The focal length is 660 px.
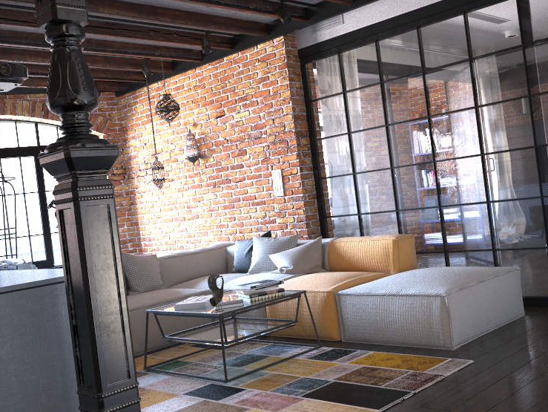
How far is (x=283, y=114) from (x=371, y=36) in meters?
1.13

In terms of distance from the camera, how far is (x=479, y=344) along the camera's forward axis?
402cm

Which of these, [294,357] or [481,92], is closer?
[294,357]

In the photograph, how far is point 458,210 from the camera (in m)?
5.30

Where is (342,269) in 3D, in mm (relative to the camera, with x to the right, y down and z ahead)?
(573, 523, 5453)

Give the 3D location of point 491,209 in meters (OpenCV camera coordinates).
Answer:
(1.70, 0.03, 5.10)

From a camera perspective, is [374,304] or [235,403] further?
[374,304]

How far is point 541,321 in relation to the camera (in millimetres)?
4420

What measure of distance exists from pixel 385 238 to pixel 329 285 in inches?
29.8

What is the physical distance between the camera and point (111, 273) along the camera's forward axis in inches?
86.1

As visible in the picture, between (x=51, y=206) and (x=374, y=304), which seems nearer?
(x=374, y=304)

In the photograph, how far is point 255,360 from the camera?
4.30 m

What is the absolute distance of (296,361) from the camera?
414 centimetres

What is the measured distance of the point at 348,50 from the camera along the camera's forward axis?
5931mm

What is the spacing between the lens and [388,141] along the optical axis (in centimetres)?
571

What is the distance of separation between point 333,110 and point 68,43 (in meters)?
4.15

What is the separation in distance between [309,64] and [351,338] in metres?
2.88

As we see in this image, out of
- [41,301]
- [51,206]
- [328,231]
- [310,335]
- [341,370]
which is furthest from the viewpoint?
[51,206]

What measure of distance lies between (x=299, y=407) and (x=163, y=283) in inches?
121

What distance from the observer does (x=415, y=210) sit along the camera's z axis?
5586 millimetres

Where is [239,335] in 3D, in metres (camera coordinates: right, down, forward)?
(-0.22, 0.83, 4.21)

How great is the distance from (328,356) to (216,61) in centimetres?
383

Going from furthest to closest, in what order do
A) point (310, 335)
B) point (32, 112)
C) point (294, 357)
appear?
point (32, 112) → point (310, 335) → point (294, 357)
